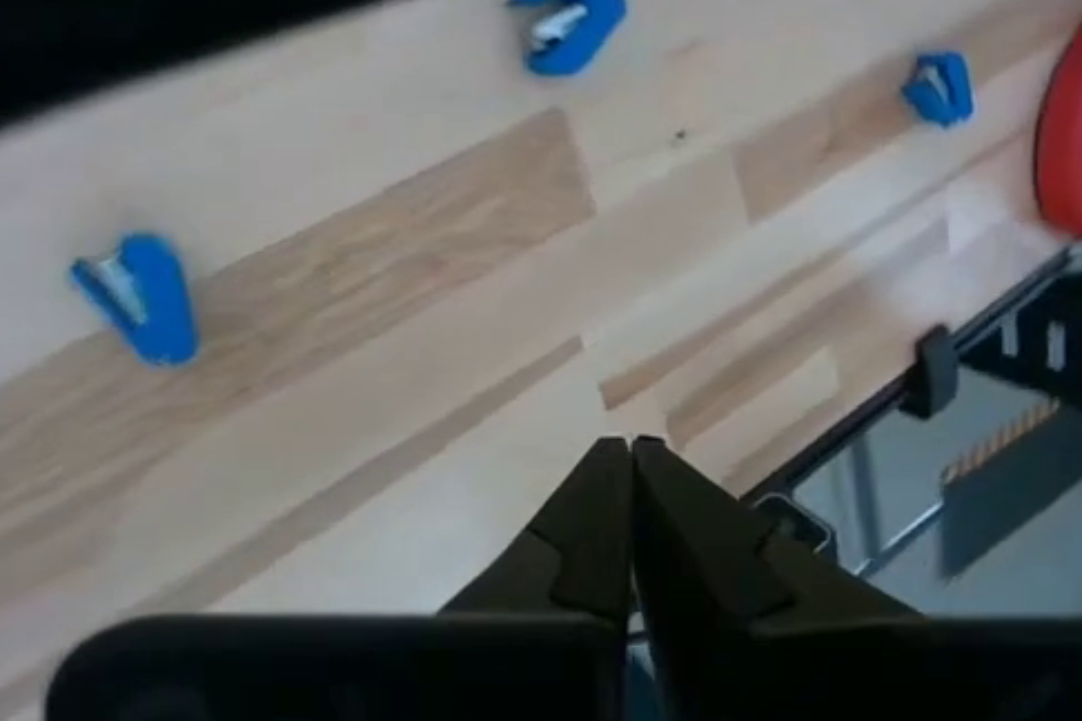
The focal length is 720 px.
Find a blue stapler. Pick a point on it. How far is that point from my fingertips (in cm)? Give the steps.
Where the fingertips would meet: at (632, 469), depth ≈ 11.0 cm
Blue stapler: at (132, 279), depth ≈ 20.4 cm
Ahead = object depth − fingertip depth = 20.4 − 11.0 = 9.4 cm
Right of the fingertips ≈ -13.4 cm
Down from the fingertips ≈ -3.7 cm
Straight-line distance = √(ahead² + right² + down²) = √(9.4² + (-13.4)² + (-3.7)²) = 16.8 cm
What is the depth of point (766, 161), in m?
0.331
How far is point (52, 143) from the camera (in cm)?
20.0
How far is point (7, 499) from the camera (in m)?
0.220
